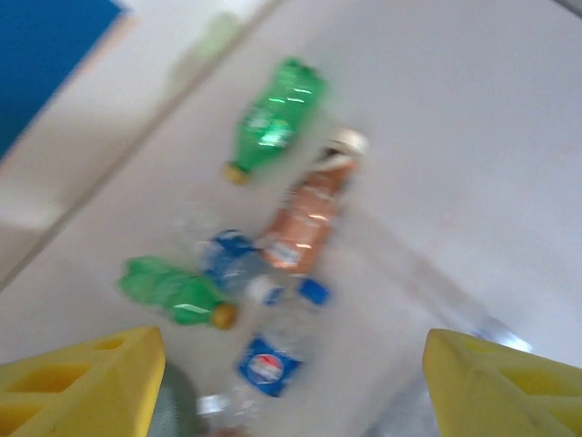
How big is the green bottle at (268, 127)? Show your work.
True size ≈ 15.6 cm
Edges: (230, 180), (311, 68)
Apparent size = √((311 − 230)² + (180 − 68)²) = 138 px
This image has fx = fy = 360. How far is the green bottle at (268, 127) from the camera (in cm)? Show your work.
Distance from the camera = focal length × true size / apparent size = 360 × 15.6 / 138 = 40.7 cm
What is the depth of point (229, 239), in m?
0.388
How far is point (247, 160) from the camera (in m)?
0.420
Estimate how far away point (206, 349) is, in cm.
43.6
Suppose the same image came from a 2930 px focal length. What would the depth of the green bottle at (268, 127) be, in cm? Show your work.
Distance from the camera = focal length × true size / apparent size = 2930 × 15.6 / 138 = 331.2 cm
